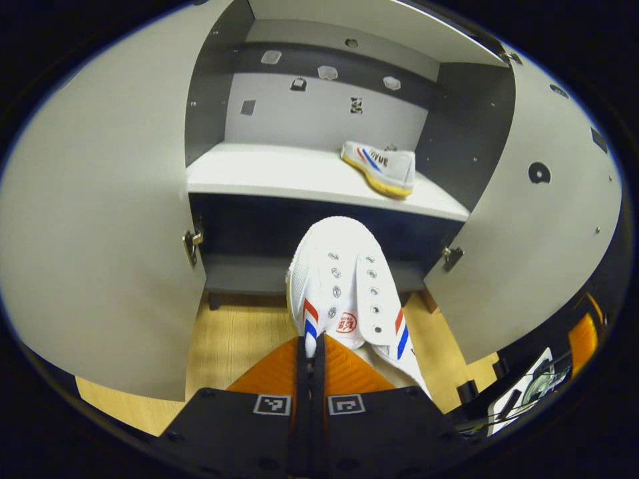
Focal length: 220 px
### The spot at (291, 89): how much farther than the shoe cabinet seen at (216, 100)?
84 millimeters.

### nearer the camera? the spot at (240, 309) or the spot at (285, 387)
The spot at (285, 387).

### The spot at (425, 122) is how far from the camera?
460 millimeters.

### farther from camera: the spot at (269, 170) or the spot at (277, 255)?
The spot at (277, 255).

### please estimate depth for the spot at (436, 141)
425 millimeters.

